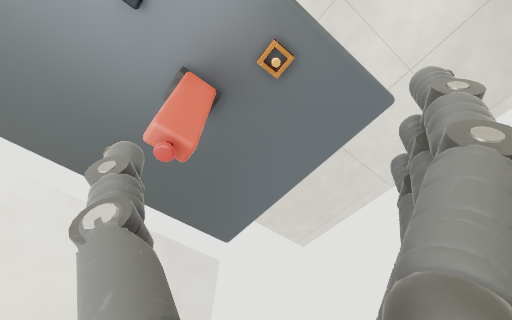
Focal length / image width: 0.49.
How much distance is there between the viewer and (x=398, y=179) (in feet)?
0.429

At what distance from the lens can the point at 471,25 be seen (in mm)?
1352

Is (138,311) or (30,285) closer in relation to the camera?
(138,311)

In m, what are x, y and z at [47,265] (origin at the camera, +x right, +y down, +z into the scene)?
(-1.404, 0.711, 1.756)

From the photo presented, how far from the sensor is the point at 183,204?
1.038 m

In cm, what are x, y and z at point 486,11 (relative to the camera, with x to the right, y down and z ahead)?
(116.1, -74.8, 131.4)

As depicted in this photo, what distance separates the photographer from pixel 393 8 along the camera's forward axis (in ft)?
4.309

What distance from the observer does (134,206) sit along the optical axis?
97mm

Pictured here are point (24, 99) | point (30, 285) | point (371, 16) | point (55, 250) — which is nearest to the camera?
point (24, 99)

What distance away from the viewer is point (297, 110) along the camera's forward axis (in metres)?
0.786

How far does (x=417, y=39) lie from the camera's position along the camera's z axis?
4.582 feet

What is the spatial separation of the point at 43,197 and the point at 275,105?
2144mm

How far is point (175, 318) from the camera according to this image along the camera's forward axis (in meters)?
0.067

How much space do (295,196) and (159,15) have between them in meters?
1.699

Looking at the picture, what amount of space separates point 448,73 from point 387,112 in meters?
1.746

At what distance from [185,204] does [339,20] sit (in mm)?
1189

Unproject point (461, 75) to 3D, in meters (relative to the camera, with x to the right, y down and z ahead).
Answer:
(1.187, -0.488, 1.506)

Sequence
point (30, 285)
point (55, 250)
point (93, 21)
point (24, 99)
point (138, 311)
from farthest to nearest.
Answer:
point (55, 250)
point (30, 285)
point (24, 99)
point (93, 21)
point (138, 311)

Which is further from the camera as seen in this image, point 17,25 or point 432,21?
point 432,21

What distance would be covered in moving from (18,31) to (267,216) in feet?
6.308

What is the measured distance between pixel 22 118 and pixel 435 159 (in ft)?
3.581

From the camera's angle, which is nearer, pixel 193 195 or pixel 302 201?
pixel 193 195

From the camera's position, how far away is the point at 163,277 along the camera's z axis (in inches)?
3.05
